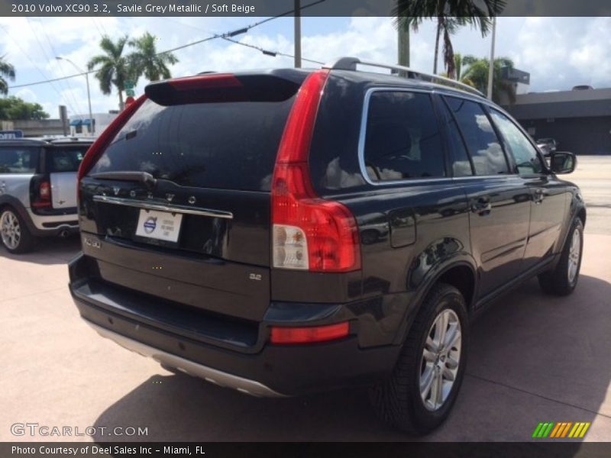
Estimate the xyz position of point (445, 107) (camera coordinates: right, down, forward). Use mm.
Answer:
(858, -745, 3234)

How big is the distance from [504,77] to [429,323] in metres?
45.4

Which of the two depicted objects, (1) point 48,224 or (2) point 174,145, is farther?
(1) point 48,224

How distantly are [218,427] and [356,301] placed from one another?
1.26 metres

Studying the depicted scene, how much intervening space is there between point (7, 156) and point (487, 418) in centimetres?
736

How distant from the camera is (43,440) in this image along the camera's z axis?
2.84 metres

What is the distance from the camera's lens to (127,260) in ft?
9.23

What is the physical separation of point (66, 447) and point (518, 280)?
10.5 ft

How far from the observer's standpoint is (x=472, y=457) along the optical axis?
2627mm

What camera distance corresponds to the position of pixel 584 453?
105 inches

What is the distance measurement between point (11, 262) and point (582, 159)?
125 feet

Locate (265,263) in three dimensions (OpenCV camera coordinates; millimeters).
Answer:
(-172, 149, 2262)

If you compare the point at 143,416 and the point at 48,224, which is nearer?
the point at 143,416

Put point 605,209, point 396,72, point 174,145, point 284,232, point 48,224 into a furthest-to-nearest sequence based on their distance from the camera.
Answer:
point 605,209 → point 48,224 → point 396,72 → point 174,145 → point 284,232

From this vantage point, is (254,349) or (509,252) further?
(509,252)

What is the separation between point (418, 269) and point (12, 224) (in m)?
6.78

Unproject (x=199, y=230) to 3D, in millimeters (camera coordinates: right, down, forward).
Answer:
(-496, 9, 2480)

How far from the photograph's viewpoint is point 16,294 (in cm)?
544

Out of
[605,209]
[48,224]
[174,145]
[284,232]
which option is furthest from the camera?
[605,209]

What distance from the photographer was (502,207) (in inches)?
137

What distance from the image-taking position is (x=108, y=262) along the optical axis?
296 centimetres

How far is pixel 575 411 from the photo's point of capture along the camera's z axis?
120 inches

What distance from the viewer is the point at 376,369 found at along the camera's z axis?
241cm
